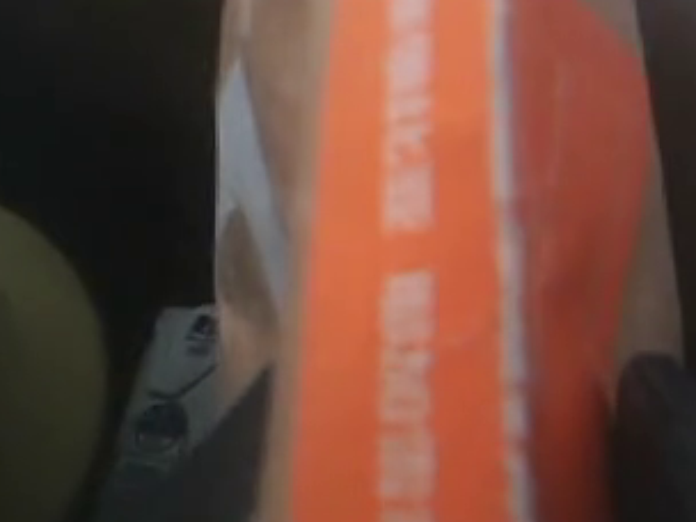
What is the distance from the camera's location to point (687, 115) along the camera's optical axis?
178mm

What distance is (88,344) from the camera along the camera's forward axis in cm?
23.1

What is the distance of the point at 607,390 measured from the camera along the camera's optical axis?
0.332 ft

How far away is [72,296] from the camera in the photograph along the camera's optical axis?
0.235 m

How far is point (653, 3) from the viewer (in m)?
0.175

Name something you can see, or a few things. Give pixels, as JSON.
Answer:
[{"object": "brown orange-labelled pouch", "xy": [433, 211]}]

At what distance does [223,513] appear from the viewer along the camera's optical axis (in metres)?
0.087

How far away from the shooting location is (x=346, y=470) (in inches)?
3.23

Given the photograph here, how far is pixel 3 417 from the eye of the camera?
0.221 m

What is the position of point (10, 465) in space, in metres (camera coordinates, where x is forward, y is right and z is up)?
(0.218, -0.060, -0.036)
